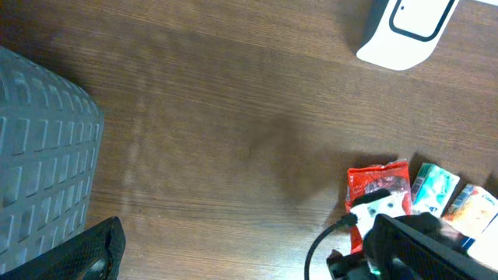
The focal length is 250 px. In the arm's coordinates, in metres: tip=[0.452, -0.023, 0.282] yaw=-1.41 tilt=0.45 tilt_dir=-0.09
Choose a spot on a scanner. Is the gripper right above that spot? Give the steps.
Scanner: at (405, 27)
Where the gripper would land: (226, 159)
Gap right in the image ≈ 0.235 m
Gap up in the image ≈ 0.183 m
Image right, in the arm's axes = (cos(yaw), sin(yaw)) = (cos(-1.41), sin(-1.41)) = (0.160, -0.987)
Image up, in the arm's axes = (-sin(yaw), cos(yaw)) = (0.987, 0.160)
Move = gap right × image right + gap up × image up = 0.235 × (0.160, -0.987) + 0.183 × (0.987, 0.160) = (0.218, -0.203) m
New position = tip + move = (0.452, -0.023) + (0.218, -0.203) = (0.670, -0.226) m
Length of the move = √(0.218² + (-0.203)²) = 0.298 m
Lined up (within 0.02 m)? 0.298 ≥ 0.02, so no
